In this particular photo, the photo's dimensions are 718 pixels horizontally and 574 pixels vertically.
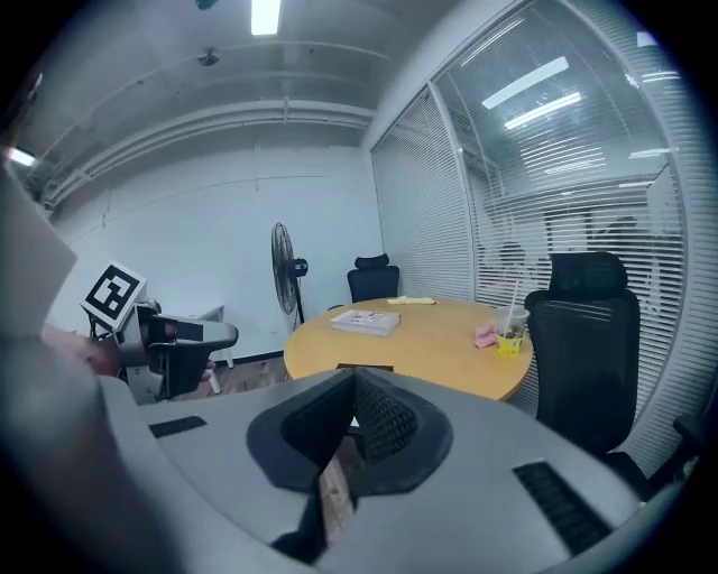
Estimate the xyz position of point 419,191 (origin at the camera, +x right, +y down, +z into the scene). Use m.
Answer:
(0.495, -0.747, 1.233)

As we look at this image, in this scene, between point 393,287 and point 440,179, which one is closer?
point 440,179

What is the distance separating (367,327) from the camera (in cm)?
64.8

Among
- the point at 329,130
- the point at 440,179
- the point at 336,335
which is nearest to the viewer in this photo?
the point at 336,335

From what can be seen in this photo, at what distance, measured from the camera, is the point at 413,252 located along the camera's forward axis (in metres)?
1.442

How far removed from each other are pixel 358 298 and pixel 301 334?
0.963m

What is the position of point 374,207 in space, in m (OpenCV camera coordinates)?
(0.198, -0.919, 1.961)

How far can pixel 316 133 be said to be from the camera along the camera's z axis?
1.793m

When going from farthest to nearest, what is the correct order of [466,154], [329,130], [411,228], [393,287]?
[329,130] → [393,287] → [411,228] → [466,154]

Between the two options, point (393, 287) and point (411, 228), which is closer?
point (411, 228)

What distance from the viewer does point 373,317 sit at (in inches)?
28.36

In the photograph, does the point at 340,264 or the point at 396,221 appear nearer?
the point at 396,221

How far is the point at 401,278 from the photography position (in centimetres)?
167.7

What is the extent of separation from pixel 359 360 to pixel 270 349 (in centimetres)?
177.6

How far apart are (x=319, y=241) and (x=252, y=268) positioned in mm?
800

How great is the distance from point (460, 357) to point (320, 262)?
1.708 metres

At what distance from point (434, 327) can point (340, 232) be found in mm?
1608

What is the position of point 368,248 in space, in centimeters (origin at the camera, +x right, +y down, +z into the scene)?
(12.9, -42.4, 203.1)

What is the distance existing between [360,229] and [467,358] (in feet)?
6.015

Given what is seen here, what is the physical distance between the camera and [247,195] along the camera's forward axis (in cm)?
159.7

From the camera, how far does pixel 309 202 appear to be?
1.825 meters

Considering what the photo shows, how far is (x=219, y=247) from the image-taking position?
154.1cm

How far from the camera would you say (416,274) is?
143.7 centimetres
